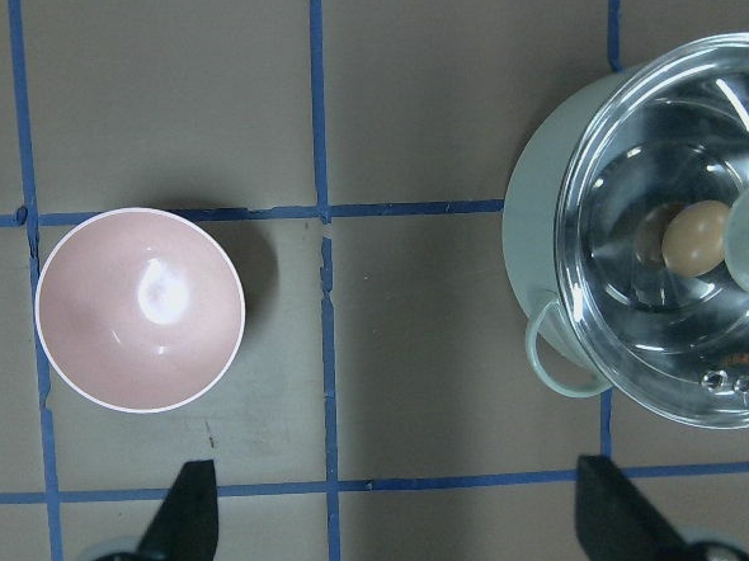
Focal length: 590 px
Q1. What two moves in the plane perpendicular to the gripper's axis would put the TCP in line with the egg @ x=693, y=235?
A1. right by 23.6 cm; up by 4.9 cm

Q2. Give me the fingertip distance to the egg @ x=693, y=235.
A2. approx. 35.8 cm

